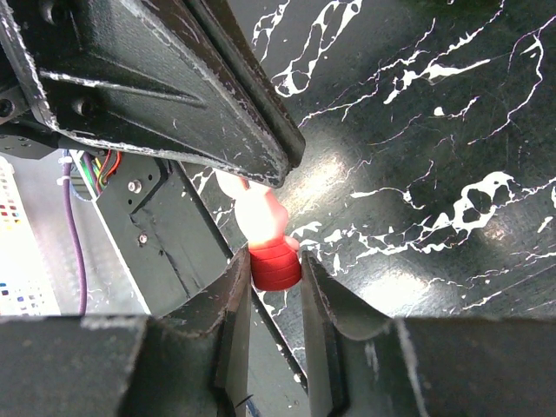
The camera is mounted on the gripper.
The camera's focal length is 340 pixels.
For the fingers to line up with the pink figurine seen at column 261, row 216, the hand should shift 0.2 in to the left.
